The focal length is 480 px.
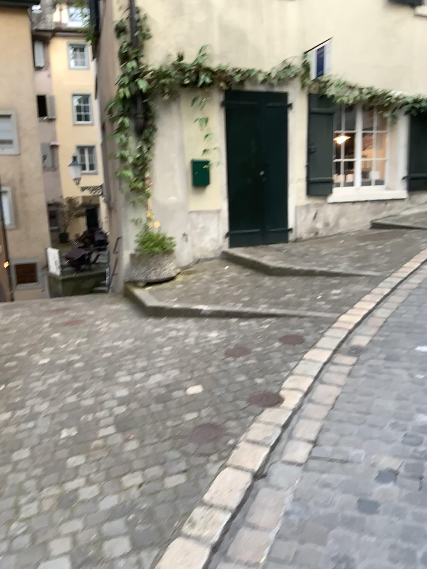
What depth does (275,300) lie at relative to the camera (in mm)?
4812

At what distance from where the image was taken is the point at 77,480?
2.21m

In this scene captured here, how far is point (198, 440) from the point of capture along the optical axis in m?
2.43

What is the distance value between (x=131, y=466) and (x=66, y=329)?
9.31 ft

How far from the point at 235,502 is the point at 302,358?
59.7 inches

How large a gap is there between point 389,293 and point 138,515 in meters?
3.43

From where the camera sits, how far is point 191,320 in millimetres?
4656

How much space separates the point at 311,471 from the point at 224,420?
58 centimetres

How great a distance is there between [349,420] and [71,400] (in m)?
1.71

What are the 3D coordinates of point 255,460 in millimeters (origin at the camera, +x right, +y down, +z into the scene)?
(195, 834, 2244)

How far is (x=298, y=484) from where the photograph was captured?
2104mm

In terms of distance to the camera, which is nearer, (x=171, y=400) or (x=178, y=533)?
(x=178, y=533)

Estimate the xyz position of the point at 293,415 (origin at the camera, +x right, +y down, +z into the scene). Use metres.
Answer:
(0.44, 0.74, 2.66)

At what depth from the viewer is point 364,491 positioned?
6.61 feet

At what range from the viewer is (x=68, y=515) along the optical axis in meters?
1.99

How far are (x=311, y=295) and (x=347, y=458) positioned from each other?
263 centimetres

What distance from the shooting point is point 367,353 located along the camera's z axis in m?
3.39

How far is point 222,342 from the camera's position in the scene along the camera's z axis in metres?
3.85

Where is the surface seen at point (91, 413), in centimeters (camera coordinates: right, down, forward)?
(-73, 78, 284)
